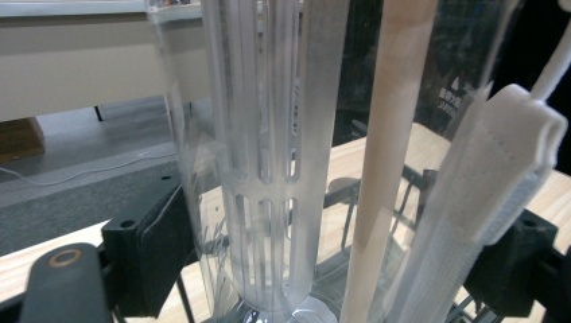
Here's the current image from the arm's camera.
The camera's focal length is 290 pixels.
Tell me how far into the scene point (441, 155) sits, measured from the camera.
6.2 centimetres
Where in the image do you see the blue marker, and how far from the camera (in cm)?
No blue marker in view, so I can't say.
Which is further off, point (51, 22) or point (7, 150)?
point (7, 150)
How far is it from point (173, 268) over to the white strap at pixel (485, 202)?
7.7 centimetres
